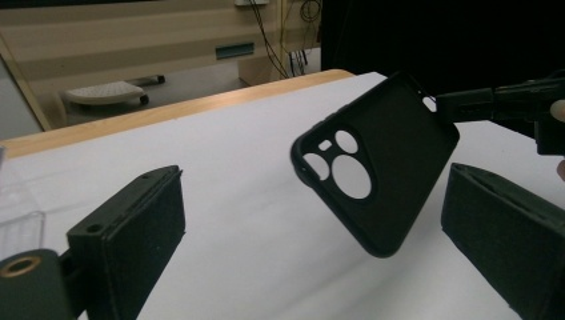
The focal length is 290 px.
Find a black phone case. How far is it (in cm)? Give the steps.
Location: (377, 171)
Edges: (338, 110), (424, 203)
Span in pixels = sqrt((424 - 338)**2 + (203 - 110)**2) = 127 px
Actual span ~ 8.1 cm
Depth = focal length * actual span / span in pixels = 290 * 8.1 / 127 = 18.5 cm
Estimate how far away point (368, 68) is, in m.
1.454
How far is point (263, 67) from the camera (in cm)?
176.0
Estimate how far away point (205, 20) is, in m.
1.329
